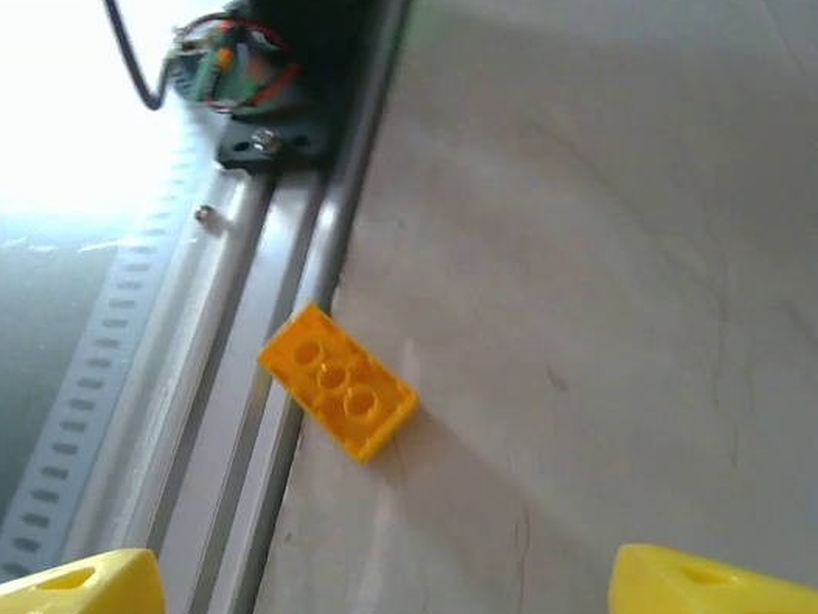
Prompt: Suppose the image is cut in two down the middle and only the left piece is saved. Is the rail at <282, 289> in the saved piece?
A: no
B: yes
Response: B

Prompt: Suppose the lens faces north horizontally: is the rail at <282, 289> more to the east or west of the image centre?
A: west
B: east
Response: A

